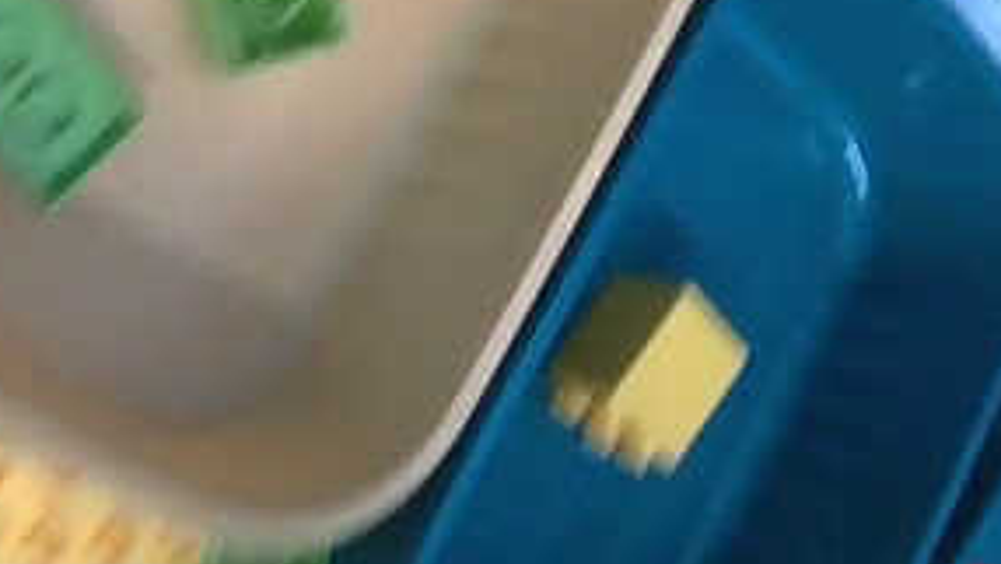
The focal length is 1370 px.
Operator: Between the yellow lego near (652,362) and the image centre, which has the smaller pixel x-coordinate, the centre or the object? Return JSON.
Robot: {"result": "the centre"}
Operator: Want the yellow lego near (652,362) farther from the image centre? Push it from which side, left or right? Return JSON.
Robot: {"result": "left"}
